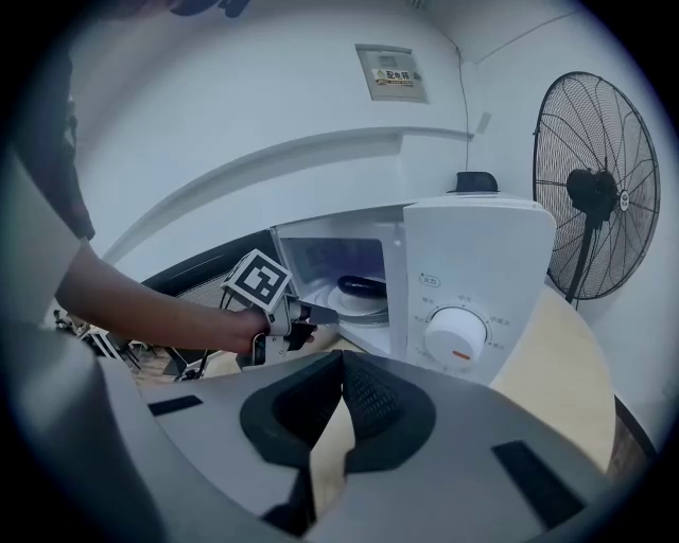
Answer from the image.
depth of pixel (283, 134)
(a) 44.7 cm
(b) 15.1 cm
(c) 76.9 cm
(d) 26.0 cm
c
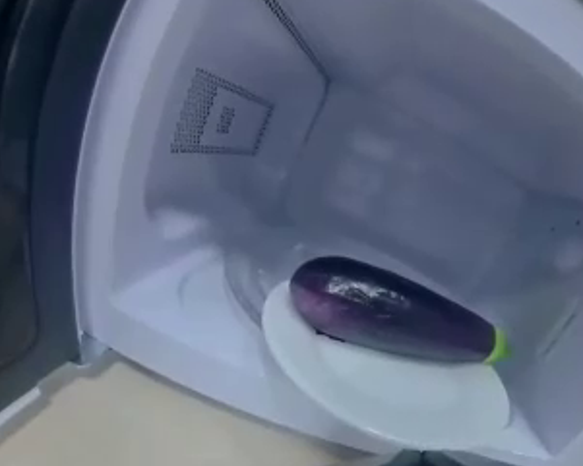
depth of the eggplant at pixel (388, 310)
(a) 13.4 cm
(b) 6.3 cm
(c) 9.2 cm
a
